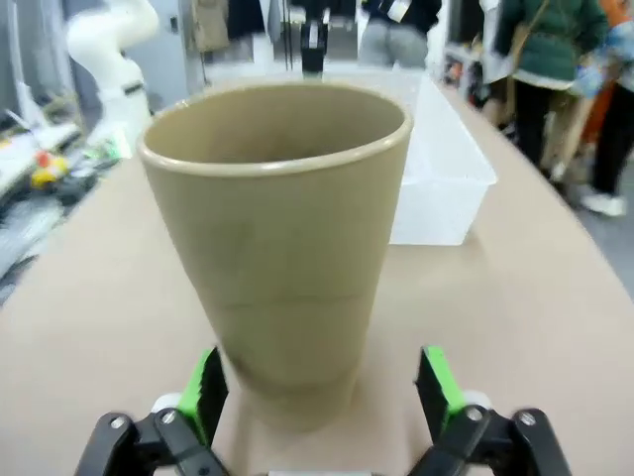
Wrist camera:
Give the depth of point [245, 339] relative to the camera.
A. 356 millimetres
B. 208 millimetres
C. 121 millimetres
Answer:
C.
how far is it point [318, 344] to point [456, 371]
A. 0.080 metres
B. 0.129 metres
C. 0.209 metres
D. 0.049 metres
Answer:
B.
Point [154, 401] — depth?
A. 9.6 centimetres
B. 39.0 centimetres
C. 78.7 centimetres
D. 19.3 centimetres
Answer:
D.
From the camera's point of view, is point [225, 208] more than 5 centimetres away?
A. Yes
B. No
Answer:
A.
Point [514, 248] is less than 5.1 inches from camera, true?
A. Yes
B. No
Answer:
B.
